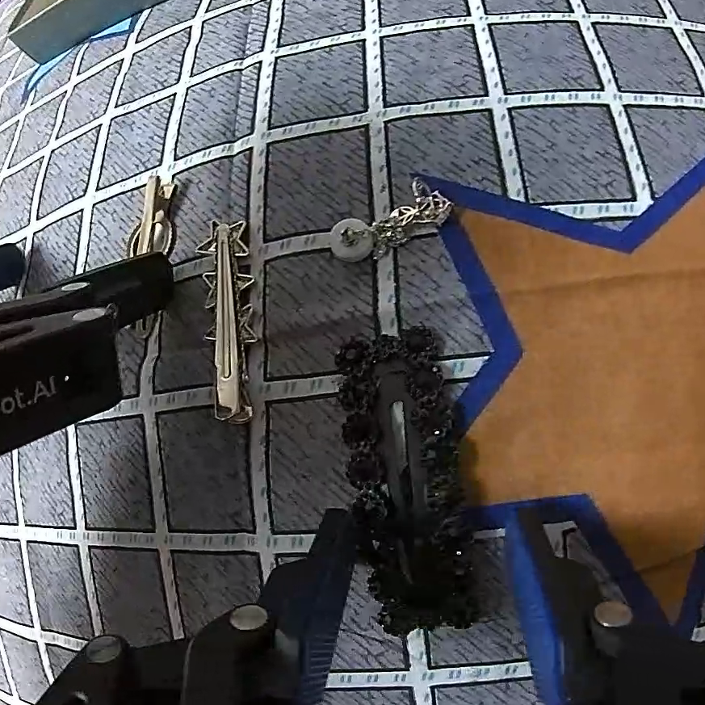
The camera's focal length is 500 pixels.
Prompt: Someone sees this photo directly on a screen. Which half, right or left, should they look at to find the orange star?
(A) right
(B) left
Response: A

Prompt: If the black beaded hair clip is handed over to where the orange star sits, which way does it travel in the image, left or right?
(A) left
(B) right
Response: B

